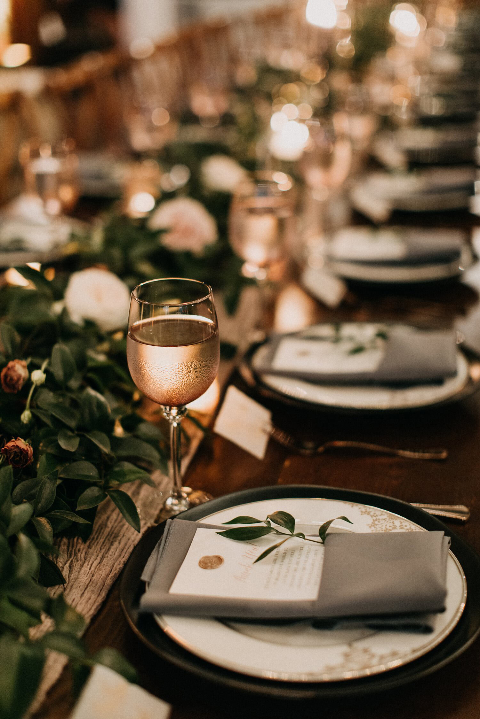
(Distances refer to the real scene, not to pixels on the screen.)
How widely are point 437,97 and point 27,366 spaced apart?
3.38m

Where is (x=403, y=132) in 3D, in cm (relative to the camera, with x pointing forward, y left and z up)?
(297, -67, 94)

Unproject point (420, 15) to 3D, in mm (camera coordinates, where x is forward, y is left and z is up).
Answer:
(7168, -1797, 3436)

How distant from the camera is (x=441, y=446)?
0.93 m

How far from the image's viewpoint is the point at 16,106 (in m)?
2.63

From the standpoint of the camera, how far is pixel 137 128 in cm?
222

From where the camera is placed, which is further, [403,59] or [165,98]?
[403,59]

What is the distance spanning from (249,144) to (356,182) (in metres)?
0.40

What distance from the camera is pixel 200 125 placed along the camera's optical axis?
2.93 metres

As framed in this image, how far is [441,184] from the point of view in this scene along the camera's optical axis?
2111 mm

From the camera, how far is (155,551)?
2.08 ft

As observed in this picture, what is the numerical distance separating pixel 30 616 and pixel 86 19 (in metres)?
9.08

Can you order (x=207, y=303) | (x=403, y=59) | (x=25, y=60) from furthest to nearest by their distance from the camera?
(x=403, y=59), (x=25, y=60), (x=207, y=303)

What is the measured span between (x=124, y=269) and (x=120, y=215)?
229mm

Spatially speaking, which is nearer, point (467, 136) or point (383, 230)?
point (383, 230)

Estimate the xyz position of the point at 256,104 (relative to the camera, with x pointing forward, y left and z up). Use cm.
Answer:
(265, -6, 94)

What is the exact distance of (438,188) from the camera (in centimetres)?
209

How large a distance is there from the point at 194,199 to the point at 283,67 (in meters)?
1.31

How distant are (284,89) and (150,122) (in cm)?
66

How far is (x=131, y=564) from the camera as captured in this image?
0.63 m

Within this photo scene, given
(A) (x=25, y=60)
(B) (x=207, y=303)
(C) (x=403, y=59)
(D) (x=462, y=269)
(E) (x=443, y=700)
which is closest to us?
(E) (x=443, y=700)

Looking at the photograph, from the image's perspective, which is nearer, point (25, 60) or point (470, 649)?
point (470, 649)

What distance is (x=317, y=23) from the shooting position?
12.8 feet
